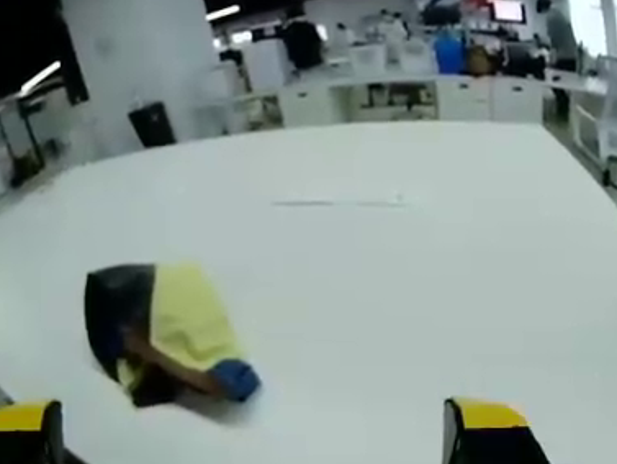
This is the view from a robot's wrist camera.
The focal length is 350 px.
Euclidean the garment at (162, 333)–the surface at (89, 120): 146.4 inches
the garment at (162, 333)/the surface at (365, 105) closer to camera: the garment at (162, 333)
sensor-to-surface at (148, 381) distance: 13.3 inches
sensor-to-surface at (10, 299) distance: 21.7 inches
